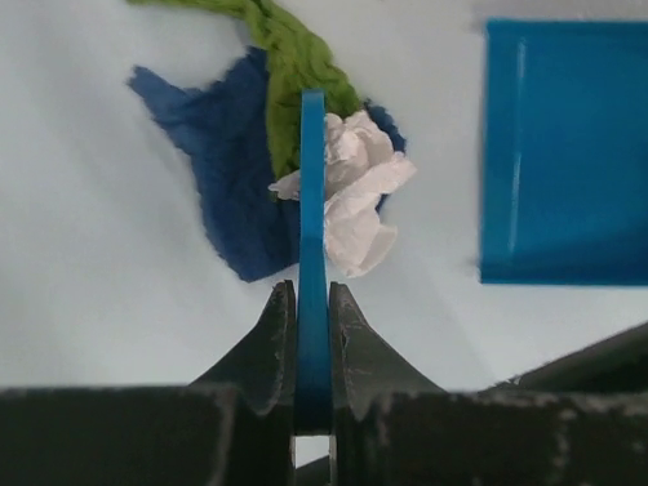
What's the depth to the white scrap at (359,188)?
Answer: Seen from the camera, the white scrap at (359,188) lies at a depth of 0.228 meters.
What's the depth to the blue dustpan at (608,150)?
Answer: Seen from the camera, the blue dustpan at (608,150) lies at a depth of 0.245 meters.
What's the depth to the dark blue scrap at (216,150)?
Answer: Seen from the camera, the dark blue scrap at (216,150) lies at a depth of 0.246 meters.
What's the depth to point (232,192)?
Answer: Seen from the camera, point (232,192) lies at a depth of 0.252 meters.
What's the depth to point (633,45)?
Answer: Seen from the camera, point (633,45) lies at a depth of 0.227 meters.
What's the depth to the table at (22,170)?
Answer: Seen from the camera, the table at (22,170) lies at a depth of 0.256 meters.
